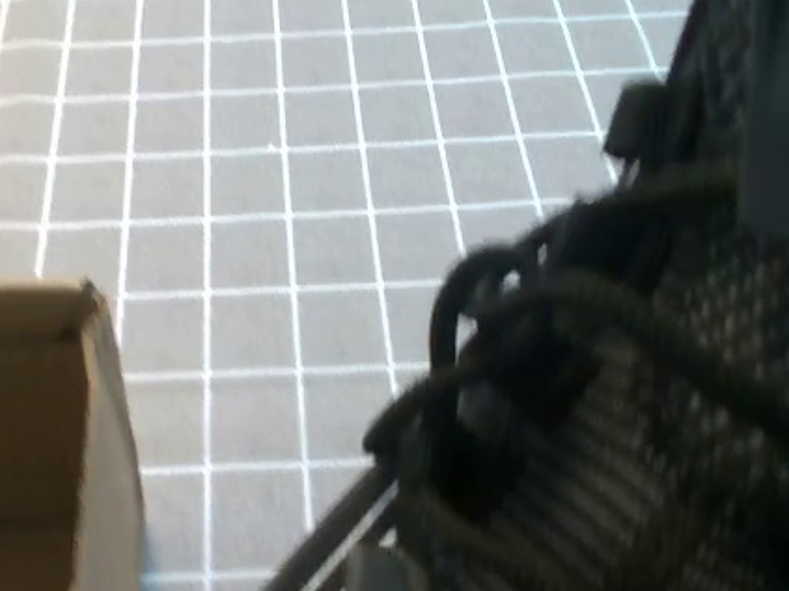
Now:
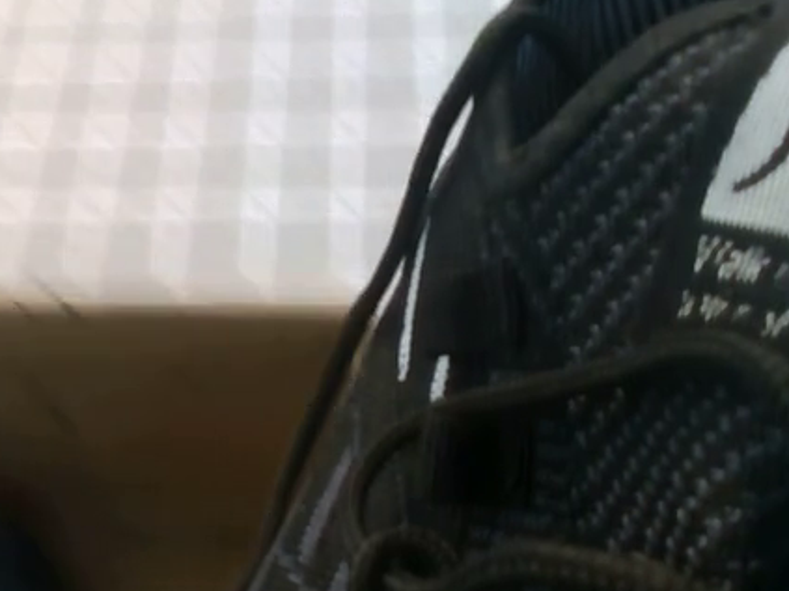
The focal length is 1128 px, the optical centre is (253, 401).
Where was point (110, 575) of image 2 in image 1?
out of view
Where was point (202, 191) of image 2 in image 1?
out of view
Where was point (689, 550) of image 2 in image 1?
on the gripper
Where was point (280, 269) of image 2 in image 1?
[52, 270]
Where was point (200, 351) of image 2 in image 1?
out of view
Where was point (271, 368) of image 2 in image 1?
[1, 337]
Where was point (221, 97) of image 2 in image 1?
out of view
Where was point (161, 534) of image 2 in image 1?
out of view
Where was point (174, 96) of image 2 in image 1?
out of view
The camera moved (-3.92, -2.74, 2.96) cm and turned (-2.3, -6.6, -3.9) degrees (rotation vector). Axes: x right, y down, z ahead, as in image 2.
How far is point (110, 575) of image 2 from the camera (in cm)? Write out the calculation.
In image 1: out of view, so can't triangulate
Depth ~ 41.6 cm
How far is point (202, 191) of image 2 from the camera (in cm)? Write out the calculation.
In image 1: out of view, so can't triangulate
Depth ~ 53.8 cm
